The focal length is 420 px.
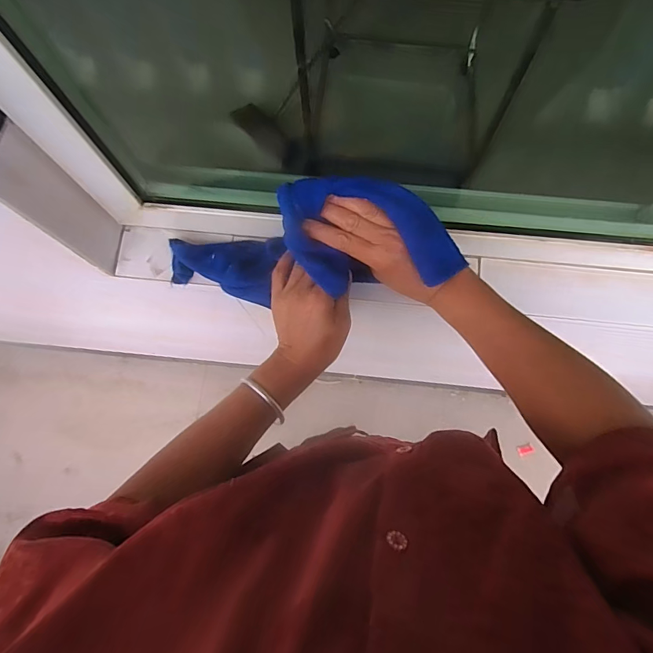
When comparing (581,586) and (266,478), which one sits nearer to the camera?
(581,586)

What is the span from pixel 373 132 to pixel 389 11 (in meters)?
0.426

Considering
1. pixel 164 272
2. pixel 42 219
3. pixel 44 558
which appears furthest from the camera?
pixel 164 272

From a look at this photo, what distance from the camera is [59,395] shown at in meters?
1.493

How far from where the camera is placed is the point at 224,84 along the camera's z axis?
63.41 inches

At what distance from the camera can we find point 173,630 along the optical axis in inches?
8.46

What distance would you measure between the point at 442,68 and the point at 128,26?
1.221 m

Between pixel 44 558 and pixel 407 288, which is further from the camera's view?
pixel 407 288

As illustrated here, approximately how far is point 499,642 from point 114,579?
197 mm

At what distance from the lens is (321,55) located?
1.556 metres

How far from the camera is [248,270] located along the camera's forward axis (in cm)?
51.5

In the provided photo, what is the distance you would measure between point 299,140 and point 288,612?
1.720 metres

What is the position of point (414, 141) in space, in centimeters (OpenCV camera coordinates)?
(39.2, -82.6, 180.7)

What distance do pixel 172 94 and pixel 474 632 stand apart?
1905mm

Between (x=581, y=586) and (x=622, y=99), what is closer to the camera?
(x=581, y=586)

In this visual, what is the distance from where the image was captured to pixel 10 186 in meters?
0.391

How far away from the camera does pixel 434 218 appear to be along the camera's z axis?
42.3 cm

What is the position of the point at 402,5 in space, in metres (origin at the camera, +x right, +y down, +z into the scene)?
(0.285, -1.207, 1.500)

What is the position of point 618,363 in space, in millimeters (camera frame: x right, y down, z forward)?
(756, 95, 1065)

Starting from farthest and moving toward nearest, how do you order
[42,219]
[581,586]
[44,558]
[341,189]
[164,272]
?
[164,272] > [42,219] > [341,189] > [44,558] > [581,586]

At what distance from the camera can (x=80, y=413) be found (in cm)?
148.6

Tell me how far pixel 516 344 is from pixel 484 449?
116 mm

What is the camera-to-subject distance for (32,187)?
41.6cm
